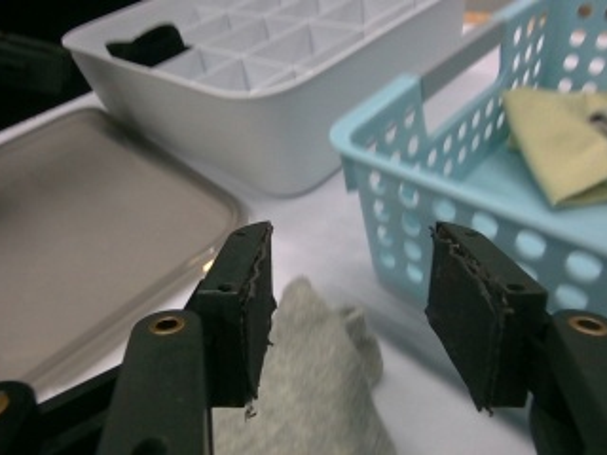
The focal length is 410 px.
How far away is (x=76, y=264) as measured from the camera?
0.264m

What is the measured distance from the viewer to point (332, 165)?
0.903 feet

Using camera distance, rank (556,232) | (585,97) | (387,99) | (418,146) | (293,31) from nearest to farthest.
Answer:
(556,232) → (387,99) → (418,146) → (585,97) → (293,31)

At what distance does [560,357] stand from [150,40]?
1.303ft

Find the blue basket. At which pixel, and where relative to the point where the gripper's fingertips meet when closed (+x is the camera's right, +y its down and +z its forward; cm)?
[410, 124], offset (3.8, -5.6, 8.1)

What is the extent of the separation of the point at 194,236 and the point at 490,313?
21.6 cm

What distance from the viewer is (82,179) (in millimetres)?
343

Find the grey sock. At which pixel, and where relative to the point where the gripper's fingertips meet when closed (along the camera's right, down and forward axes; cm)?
(325, 370), offset (-0.4, 4.7, 4.1)

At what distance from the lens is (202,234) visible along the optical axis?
26.1 centimetres

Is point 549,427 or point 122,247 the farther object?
point 122,247

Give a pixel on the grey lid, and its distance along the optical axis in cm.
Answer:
[59, 249], 27.9 cm

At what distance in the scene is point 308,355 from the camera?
159 mm

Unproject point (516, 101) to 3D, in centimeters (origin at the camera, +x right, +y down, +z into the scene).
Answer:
(12.6, -7.4, 23.7)

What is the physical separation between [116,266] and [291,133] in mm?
133

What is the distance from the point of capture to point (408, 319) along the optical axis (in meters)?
0.191

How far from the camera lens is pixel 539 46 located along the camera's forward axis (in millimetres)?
257

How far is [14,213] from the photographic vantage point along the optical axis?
32.4 cm

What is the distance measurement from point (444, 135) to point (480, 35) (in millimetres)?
55

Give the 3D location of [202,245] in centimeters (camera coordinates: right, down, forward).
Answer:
(-6.1, 1.1, 25.3)

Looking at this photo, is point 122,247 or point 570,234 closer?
point 570,234
